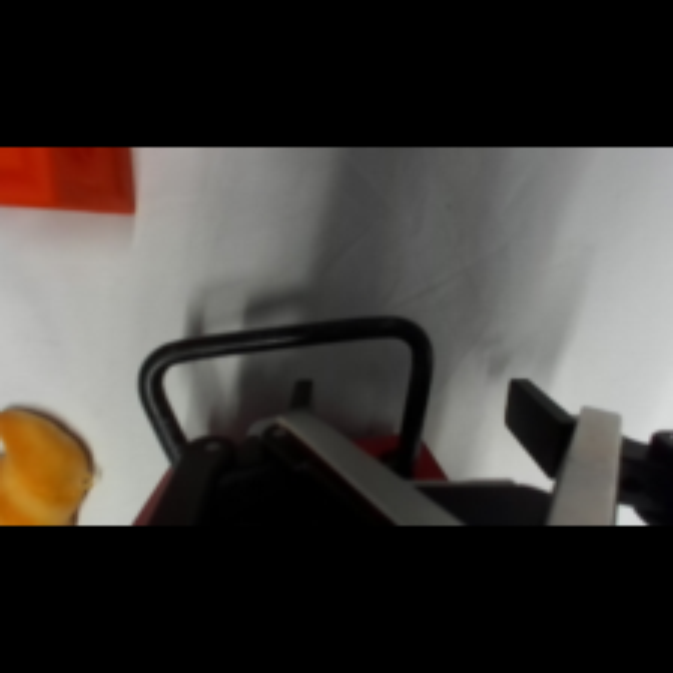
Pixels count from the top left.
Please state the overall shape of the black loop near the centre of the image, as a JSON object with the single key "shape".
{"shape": "rounded rectangle"}

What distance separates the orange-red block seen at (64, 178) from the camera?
Approximately 10.5 centimeters.

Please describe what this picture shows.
The picture shows a slightly blurred view of a pale, shadowed surface with several objects and parts of a gripper visible around it.

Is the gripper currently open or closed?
The gripper is open.

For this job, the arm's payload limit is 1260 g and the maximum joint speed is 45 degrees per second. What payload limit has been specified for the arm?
1260 g

